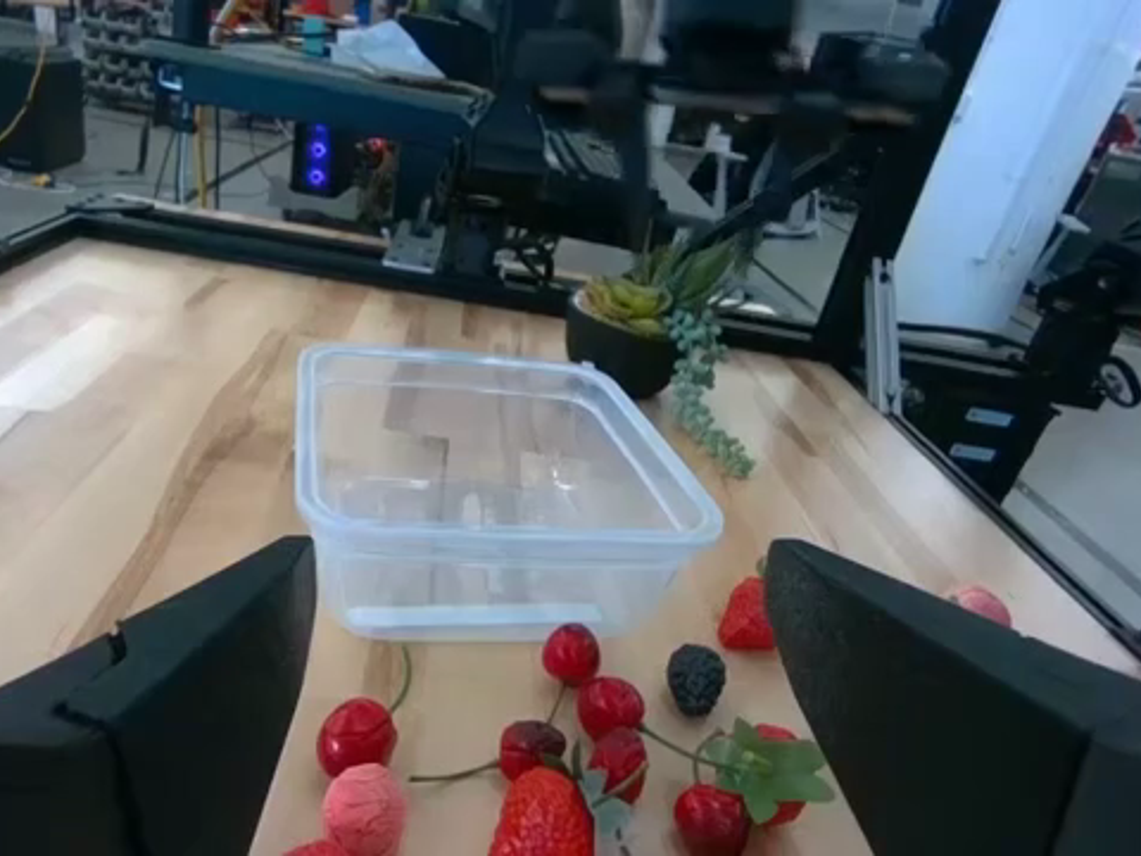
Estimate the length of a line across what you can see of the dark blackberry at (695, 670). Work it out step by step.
True span: about 2.7 cm
Edges: (695, 645), (695, 716)
Apparent span = 716 - 645 = 71 px
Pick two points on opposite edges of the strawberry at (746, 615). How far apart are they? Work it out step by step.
True span: about 3.1 cm
Edges: (746, 581), (746, 647)
Apparent span = 647 - 581 = 66 px
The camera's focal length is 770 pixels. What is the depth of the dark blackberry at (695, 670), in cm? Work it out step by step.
Depth = focal length * true span / apparent span = 770 * 2.7 / 71 = 29.3 cm
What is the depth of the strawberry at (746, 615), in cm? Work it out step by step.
Depth = focal length * true span / apparent span = 770 * 3.1 / 66 = 36.2 cm
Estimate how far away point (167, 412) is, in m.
0.451
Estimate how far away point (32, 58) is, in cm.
325.9
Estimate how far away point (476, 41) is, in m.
1.197
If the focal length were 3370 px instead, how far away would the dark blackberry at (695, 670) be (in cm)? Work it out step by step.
Depth = focal length * true span / apparent span = 3370 * 2.7 / 71 = 128.2 cm
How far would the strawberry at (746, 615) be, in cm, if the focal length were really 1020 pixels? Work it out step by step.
Depth = focal length * true span / apparent span = 1020 * 3.1 / 66 = 47.9 cm
